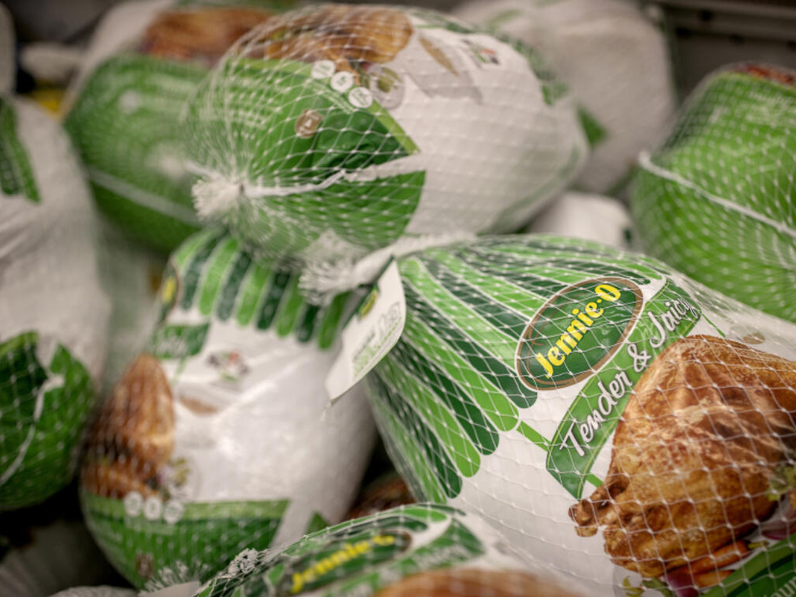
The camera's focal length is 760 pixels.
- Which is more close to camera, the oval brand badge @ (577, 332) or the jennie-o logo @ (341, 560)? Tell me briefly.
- I'd say the jennie-o logo.
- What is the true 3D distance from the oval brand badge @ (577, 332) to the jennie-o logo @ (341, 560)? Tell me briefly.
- Roughly 18.2 centimetres in a straight line.
